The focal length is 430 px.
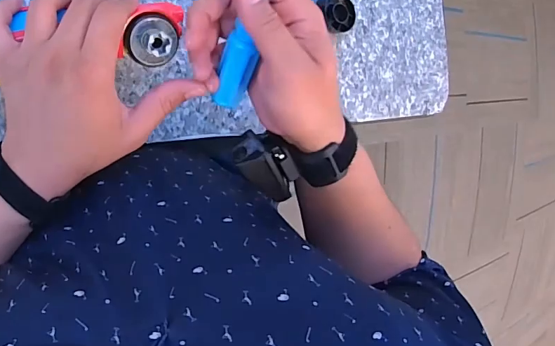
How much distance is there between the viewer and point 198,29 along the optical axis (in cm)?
27.8

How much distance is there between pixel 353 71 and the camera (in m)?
0.537

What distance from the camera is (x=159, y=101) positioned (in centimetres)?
30.0

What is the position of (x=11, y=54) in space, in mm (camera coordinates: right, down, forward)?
(-177, -84, 246)

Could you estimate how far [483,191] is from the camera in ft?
5.910

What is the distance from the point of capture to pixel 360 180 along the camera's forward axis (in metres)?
0.366

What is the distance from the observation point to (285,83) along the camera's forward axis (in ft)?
0.889

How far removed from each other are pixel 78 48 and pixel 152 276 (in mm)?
156

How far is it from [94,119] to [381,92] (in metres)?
0.407

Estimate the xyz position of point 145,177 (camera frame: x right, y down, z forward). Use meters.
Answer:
(-0.111, 0.004, 0.354)

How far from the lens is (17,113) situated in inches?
9.98

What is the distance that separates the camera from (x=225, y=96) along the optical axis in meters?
0.324

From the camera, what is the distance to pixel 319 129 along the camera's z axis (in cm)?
30.1

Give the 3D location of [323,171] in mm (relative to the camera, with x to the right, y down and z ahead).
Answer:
(35, -1, 331)
